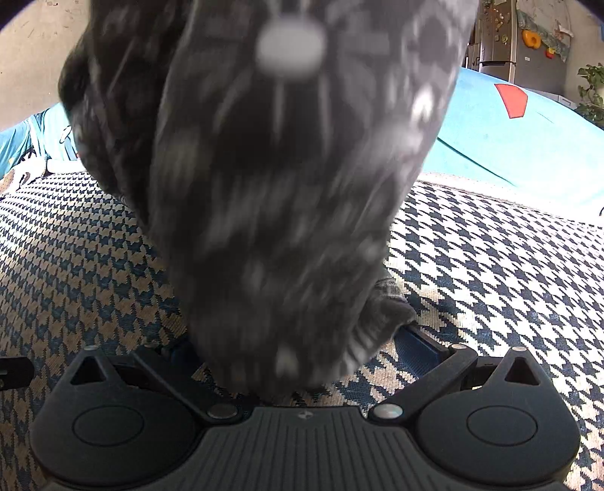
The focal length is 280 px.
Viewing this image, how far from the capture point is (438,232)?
0.21 meters

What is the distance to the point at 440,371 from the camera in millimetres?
71

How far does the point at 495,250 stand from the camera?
0.20m

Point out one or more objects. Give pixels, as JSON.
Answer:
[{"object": "dark grey garment", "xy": [272, 181]}, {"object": "green plant", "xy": [593, 94]}, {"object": "grey fridge", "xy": [524, 49]}]

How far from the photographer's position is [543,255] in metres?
0.19

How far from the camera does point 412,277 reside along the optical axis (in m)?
0.17

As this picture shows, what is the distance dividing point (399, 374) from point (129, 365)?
112 mm

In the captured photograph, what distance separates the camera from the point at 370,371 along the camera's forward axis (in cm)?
12.1

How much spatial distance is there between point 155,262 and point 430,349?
0.18 m

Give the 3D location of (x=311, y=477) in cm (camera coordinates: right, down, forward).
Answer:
(0.1, 3.7, 3.8)

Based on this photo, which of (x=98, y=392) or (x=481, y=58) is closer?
(x=98, y=392)

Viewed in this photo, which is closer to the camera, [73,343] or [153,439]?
[153,439]

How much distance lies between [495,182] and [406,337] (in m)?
0.32

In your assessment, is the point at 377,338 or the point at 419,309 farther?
the point at 419,309

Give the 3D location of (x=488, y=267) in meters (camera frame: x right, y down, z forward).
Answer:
(0.139, 0.004, 0.180)

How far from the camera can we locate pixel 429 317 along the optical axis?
5.86 inches

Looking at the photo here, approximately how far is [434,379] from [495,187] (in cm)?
34.2

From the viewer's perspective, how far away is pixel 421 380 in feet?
0.22
